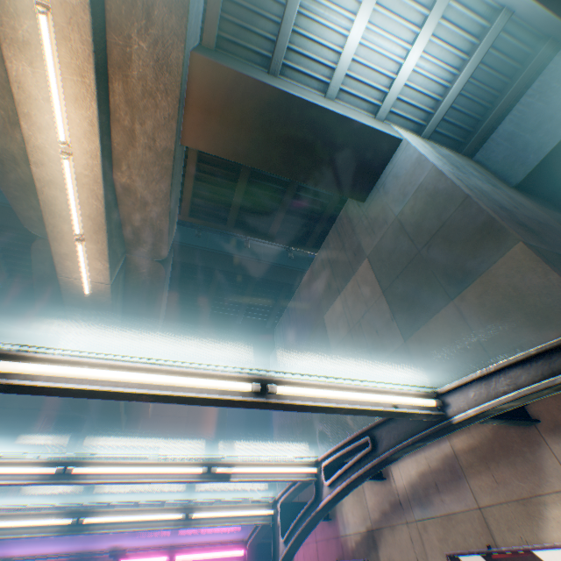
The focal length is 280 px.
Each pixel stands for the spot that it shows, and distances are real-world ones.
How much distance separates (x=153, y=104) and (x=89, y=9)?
5.63 ft

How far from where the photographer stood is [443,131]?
9.43m

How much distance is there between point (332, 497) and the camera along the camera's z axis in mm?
5328

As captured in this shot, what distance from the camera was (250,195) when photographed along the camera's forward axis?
10703mm

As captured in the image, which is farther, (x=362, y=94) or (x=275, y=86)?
(x=362, y=94)

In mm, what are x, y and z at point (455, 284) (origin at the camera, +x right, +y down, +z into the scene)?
(3426, 77, 5496)

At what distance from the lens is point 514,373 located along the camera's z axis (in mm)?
2904

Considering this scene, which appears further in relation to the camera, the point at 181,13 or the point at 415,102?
the point at 415,102

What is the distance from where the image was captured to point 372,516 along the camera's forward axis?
637 centimetres

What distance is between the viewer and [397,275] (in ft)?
23.4

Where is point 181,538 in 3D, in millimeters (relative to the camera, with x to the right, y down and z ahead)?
(-3321, 8693, 9445)

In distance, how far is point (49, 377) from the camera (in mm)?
2314

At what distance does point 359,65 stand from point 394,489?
35.4ft

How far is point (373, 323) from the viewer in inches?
301

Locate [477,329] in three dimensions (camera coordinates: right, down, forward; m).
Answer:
(3.45, 0.85, 4.91)

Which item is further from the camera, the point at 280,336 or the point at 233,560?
the point at 280,336

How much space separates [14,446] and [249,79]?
34.8 meters

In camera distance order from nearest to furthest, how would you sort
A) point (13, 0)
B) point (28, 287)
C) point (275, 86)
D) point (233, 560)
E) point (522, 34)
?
point (13, 0) < point (275, 86) < point (522, 34) < point (233, 560) < point (28, 287)

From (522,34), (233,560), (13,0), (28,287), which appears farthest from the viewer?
(28,287)

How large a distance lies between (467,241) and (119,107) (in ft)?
25.9

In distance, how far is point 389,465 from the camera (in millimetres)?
6172

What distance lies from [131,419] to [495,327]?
72.4ft

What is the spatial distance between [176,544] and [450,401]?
10.8m
